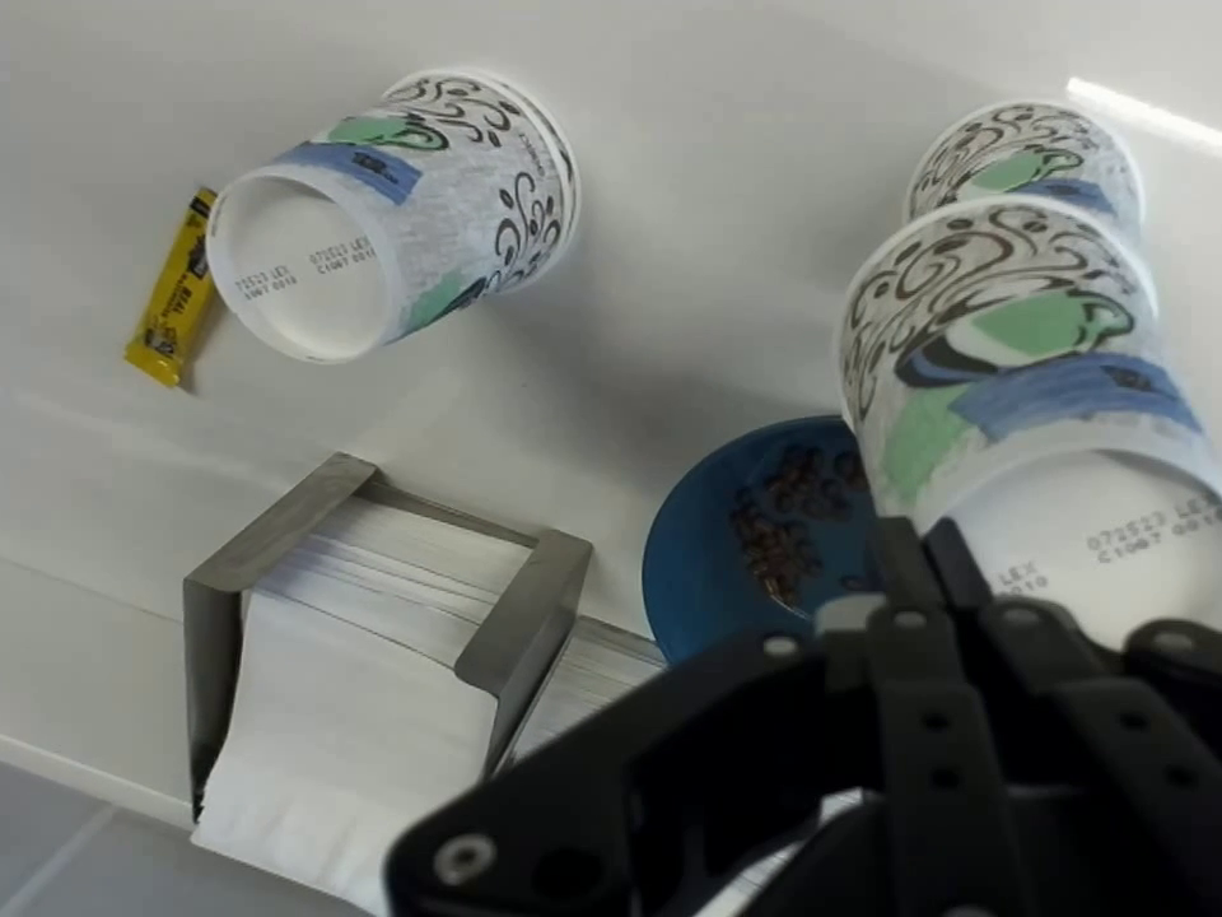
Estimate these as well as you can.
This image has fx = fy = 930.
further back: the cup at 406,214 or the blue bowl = blue bowl
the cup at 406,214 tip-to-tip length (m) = 0.139
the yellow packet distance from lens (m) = 0.439
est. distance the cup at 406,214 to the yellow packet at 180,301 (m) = 0.223
